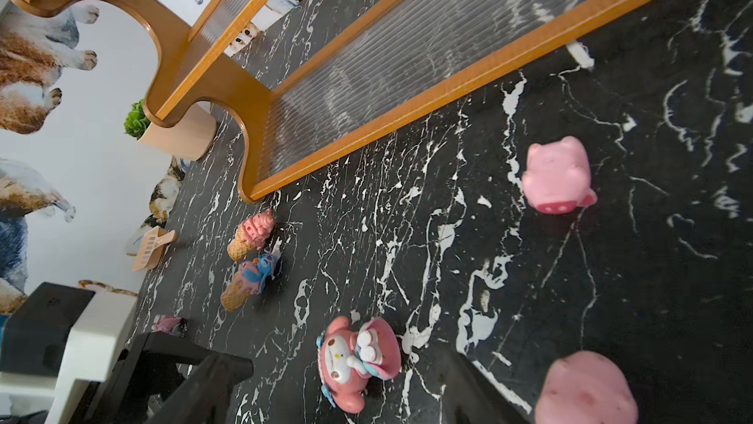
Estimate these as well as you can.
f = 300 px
Q1. Is the small toy at (556, 178) to the gripper's left or to its right?
[1] left [2] right
A1. 2

Q2. What is the depth gap between the gripper fingertips and the small toy at (556, 178), along the approach direction only?
[1] 0.236 m [2] 0.148 m [3] 0.092 m [4] 0.058 m
A2. 3

Q3. As seen by the hand camera, should the hand move up or down to line up on the small toy at (556, 178)?
[1] up [2] down
A3. 1

